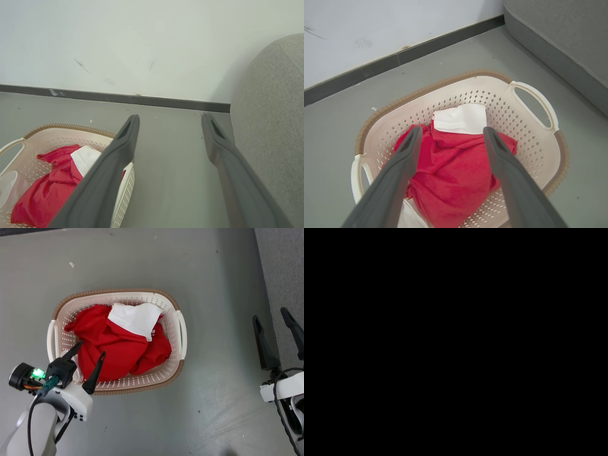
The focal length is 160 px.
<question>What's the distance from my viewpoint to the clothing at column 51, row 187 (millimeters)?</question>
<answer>357 mm</answer>
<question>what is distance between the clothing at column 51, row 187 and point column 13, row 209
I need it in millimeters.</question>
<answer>78 mm</answer>
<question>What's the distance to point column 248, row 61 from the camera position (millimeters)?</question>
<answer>402 mm</answer>
